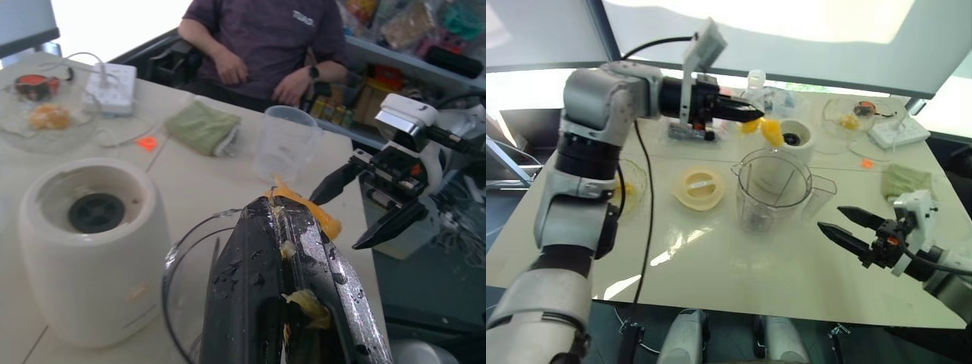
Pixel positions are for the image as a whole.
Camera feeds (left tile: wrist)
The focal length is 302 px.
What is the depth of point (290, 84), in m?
1.020
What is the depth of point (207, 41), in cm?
103.9
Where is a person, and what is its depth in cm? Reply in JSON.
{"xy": [273, 38], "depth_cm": 103.0}
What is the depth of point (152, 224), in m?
0.254
